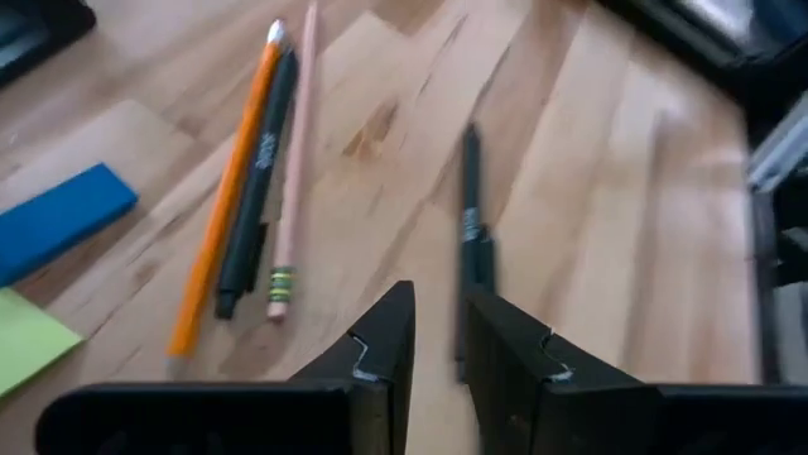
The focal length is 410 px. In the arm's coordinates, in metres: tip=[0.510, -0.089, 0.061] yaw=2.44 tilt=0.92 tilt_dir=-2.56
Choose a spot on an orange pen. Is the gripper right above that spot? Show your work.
Orange pen: at (229, 209)
Spot straight below the gripper: (373, 355)
Error right in the picture ~ -0.065 m
Error up in the picture ~ 0.052 m
Picture right, in the arm's axes = (cos(yaw), sin(yaw)) = (cos(2.44), sin(2.44)) = (-0.764, 0.645)
Picture up, in the arm's axes = (-sin(yaw), cos(yaw)) = (-0.645, -0.764)
Move = error right * picture right + error up * picture up = -0.065 * (-0.764, 0.645) + 0.052 * (-0.645, -0.764) = (0.016, -0.082) m
Goal = tip + move = (0.510, -0.089) + (0.016, -0.082) = (0.526, -0.171) m
Distance to move = sqrt(0.016**2 + (-0.082)**2) = 0.084 m
Lined up (within 0.02 m)? 0.084 >= 0.02, so no
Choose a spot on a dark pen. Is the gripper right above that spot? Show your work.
Dark pen: at (259, 171)
Spot straight below the gripper: (373, 355)
Error right in the picture ~ -0.056 m
Error up in the picture ~ 0.071 m
Picture right, in the arm's axes = (cos(yaw), sin(yaw)) = (cos(2.44), sin(2.44)) = (-0.764, 0.645)
Picture up, in the arm's axes = (-sin(yaw), cos(yaw)) = (-0.645, -0.764)
Move = error right * picture right + error up * picture up = -0.056 * (-0.764, 0.645) + 0.071 * (-0.645, -0.764) = (-0.003, -0.090) m
Goal = tip + move = (0.510, -0.089) + (-0.003, -0.090) = (0.507, -0.179) m
Distance to move = sqrt((-0.003)**2 + (-0.090)**2) = 0.090 m
Lined up (within 0.02 m)? 0.090 >= 0.02, so no
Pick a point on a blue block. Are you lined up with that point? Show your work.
Blue block: at (57, 219)
Spot straight below the gripper: (373, 355)
Error right in the picture ~ -0.118 m
Error up in the picture ~ 0.034 m
Picture right, in the arm's axes = (cos(yaw), sin(yaw)) = (cos(2.44), sin(2.44)) = (-0.764, 0.645)
Picture up, in the arm's axes = (-sin(yaw), cos(yaw)) = (-0.645, -0.764)
Move = error right * picture right + error up * picture up = -0.118 * (-0.764, 0.645) + 0.034 * (-0.645, -0.764) = (0.068, -0.102) m
Goal = tip + move = (0.510, -0.089) + (0.068, -0.102) = (0.578, -0.191) m
Distance to move = sqrt(0.068**2 + (-0.102)**2) = 0.123 m
Lined up (within 0.02 m)? 0.123 >= 0.02, so no
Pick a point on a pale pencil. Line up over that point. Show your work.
Pale pencil: at (297, 171)
Spot straight below the gripper: (373, 355)
Error right in the picture ~ -0.041 m
Error up in the picture ~ 0.079 m
Picture right, in the arm's axes = (cos(yaw), sin(yaw)) = (cos(2.44), sin(2.44)) = (-0.764, 0.645)
Picture up, in the arm's axes = (-sin(yaw), cos(yaw)) = (-0.645, -0.764)
Move = error right * picture right + error up * picture up = -0.041 * (-0.764, 0.645) + 0.079 * (-0.645, -0.764) = (-0.020, -0.087) m
Goal = tip + move = (0.510, -0.089) + (-0.020, -0.087) = (0.490, -0.176) m
Distance to move = sqrt((-0.020)**2 + (-0.087)**2) = 0.089 m
Lined up already (within 0.02 m)? 0.089 >= 0.02, so no
